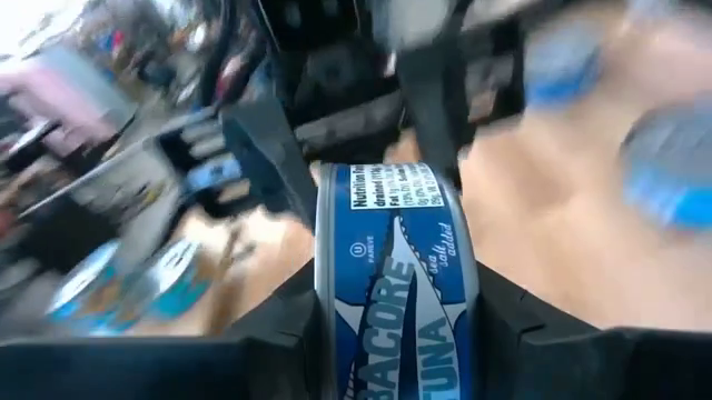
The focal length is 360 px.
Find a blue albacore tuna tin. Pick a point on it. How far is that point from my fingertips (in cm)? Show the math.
Where the fingertips would meet: at (391, 266), depth ≈ 11.0 cm
Blue albacore tuna tin: at (396, 271), depth ≈ 7.7 cm
Forward = object depth - fingertip depth = 7.7 - 11.0 = -3.3 cm
Right of the fingertips ≈ -0.2 cm
Down from the fingertips ≈ -0.4 cm
Total distance = √(forward² + right² + down²) = √((-3.3)² + (-0.2)² + (-0.4)²) = 3.3 cm
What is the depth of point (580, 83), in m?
0.36
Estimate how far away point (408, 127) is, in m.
0.18
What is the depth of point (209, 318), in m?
0.34
